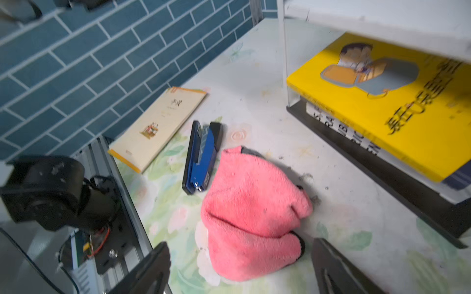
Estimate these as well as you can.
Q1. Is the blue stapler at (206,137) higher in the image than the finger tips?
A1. yes

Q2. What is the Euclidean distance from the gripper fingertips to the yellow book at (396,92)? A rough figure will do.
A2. 240 millimeters

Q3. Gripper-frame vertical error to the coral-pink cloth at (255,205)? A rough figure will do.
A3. down by 68 millimeters

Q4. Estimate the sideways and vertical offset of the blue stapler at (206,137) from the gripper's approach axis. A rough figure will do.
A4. left by 65 millimeters; down by 37 millimeters

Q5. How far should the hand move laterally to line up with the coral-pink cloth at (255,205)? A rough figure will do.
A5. right by 23 millimeters

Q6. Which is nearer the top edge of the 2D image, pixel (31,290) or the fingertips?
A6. the fingertips

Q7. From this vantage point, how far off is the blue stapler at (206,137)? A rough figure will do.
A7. 336 millimeters

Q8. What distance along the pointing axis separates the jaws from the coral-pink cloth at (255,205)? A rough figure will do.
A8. 103 millimeters

